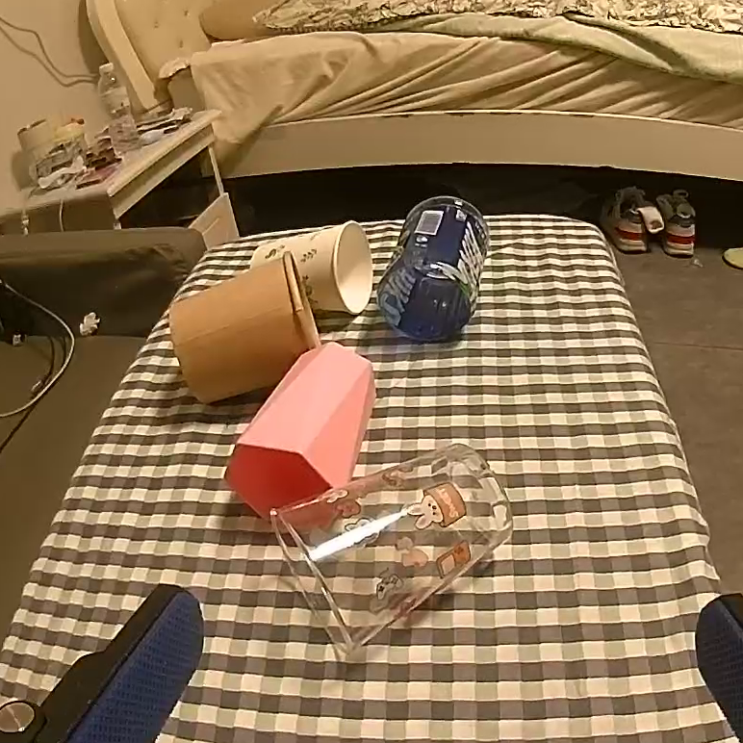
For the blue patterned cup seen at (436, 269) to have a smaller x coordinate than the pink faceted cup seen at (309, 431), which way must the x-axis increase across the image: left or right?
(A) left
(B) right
(A) left
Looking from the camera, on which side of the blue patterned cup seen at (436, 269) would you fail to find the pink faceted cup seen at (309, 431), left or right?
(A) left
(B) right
(B) right
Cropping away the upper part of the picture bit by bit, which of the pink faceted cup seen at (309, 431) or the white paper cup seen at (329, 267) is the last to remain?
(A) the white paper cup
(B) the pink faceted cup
(B) the pink faceted cup
